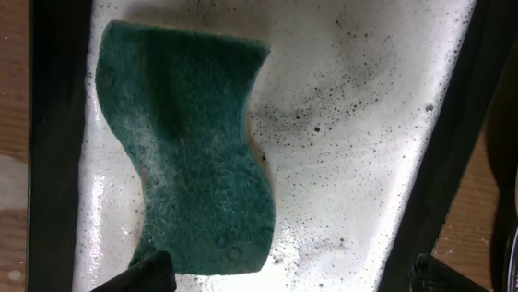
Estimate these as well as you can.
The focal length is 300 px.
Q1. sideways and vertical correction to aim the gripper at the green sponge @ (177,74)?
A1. Left: 5.0 centimeters / up: 5.0 centimeters

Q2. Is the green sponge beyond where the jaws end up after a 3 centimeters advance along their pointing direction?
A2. Yes

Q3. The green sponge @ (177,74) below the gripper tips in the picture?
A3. No

